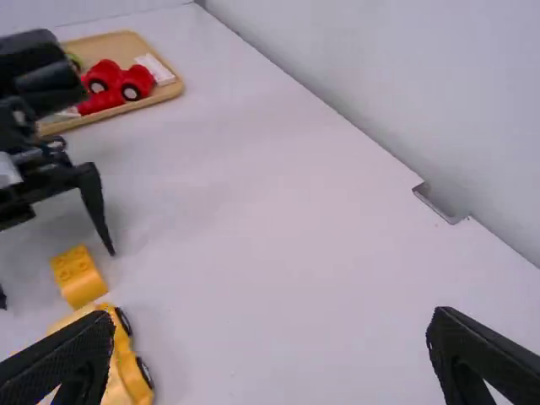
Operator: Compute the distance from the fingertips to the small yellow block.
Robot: 10.3 inches
